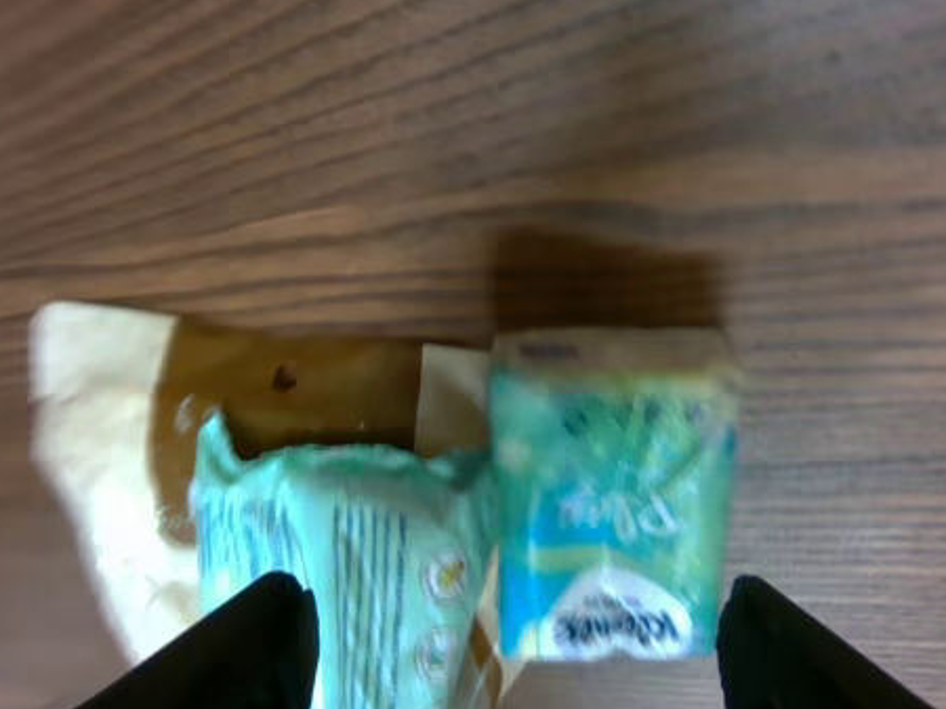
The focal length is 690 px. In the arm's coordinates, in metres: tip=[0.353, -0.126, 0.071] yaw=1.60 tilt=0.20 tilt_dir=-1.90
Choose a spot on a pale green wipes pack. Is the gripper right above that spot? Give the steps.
Pale green wipes pack: at (356, 516)
Going straight down, the gripper lands at: (538, 458)
Error right in the picture ≈ -0.042 m
Error up in the picture ≈ -0.022 m
Picture right, in the arm's axes = (cos(yaw), sin(yaw)) = (cos(1.60), sin(1.60)) = (-0.029, 1.000)
Picture up, in the arm's axes = (-sin(yaw), cos(yaw)) = (-1.000, -0.029)
Move = error right × picture right + error up × picture up = -0.042 × (-0.029, 1.000) + (-0.022) × (-1.000, -0.029) = (0.023, -0.041) m
Target = tip + move = (0.353, -0.126) + (0.023, -0.041) = (0.376, -0.167) m
Length of the move = √(0.023² + (-0.041)²) = 0.047 m
Lined up (within 0.02 m)? 0.047 ≥ 0.02, so no
